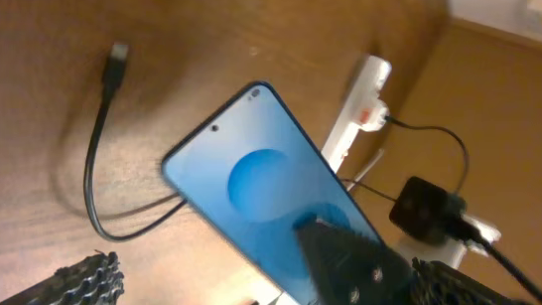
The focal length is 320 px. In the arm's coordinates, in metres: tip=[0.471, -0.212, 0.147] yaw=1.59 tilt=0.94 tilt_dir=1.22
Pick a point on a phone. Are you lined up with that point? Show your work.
Phone: pixel (247, 169)
Going straight down, the gripper lands at: (34, 95)
Gap right in the picture ≈ 0.056 m
Gap up in the picture ≈ -0.037 m
Picture right, in the arm's axes = (cos(yaw), sin(yaw)) = (cos(1.59), sin(1.59)) = (-0.019, 1.000)
Picture up, in the arm's axes = (-sin(yaw), cos(yaw)) = (-1.000, -0.019)
Move = gap right · picture right + gap up · picture up = 0.056 · (-0.019, 1.000) + (-0.037) · (-1.000, -0.019) = (0.036, 0.057) m
Target = tip + move = (0.471, -0.212) + (0.036, 0.057) = (0.507, -0.155) m
Length of the move = √(0.036² + 0.057²) = 0.067 m
Lined up (within 0.02 m)? 0.067 ≥ 0.02, so no
